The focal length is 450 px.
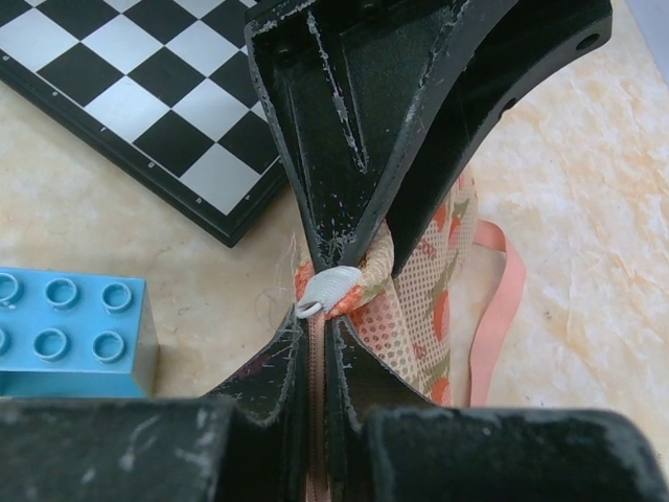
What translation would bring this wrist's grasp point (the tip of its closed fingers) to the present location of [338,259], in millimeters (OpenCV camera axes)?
(6, -19, -10)

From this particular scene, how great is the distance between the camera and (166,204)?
0.283m

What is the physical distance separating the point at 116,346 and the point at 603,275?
1.217 ft

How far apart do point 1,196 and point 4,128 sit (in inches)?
1.81

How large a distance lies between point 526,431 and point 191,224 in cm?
27.2

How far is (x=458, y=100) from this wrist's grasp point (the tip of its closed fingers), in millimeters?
90

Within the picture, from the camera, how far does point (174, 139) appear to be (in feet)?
0.911

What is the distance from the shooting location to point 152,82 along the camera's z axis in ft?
0.944

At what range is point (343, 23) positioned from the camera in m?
0.133

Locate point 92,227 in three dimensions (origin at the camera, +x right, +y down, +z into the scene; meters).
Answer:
(-0.143, -0.014, 0.265)

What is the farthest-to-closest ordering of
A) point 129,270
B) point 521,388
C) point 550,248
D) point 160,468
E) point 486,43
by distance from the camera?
point 550,248
point 521,388
point 129,270
point 486,43
point 160,468

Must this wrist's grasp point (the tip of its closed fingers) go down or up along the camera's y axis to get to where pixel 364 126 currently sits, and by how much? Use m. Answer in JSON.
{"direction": "up", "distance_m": 0.058}

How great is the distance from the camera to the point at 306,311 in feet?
0.418

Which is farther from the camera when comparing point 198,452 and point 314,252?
point 314,252

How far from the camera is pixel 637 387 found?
0.340 m

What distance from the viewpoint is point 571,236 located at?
37.5cm

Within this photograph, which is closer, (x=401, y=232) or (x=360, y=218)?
(x=360, y=218)

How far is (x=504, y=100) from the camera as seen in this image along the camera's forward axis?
0.158 m

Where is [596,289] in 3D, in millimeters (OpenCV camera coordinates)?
(211, 31, 363)

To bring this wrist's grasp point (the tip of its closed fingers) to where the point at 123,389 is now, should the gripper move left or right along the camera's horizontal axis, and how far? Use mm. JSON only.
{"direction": "left", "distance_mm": 72}

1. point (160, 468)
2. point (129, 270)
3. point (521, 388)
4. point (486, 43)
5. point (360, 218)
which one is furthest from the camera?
point (521, 388)

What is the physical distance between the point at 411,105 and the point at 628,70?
49.6 centimetres

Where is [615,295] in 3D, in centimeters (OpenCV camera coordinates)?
(22.9, 3.6, 36.7)

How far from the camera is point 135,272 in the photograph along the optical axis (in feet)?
0.863

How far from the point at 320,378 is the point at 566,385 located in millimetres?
285

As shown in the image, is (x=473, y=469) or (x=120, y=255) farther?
(x=120, y=255)

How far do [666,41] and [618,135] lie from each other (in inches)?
7.17
